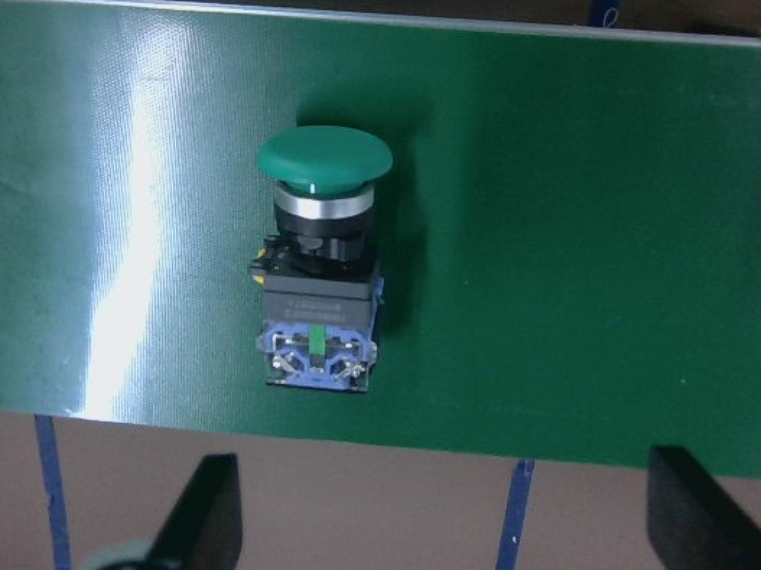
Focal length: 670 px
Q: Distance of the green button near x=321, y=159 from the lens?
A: around 18.6 cm
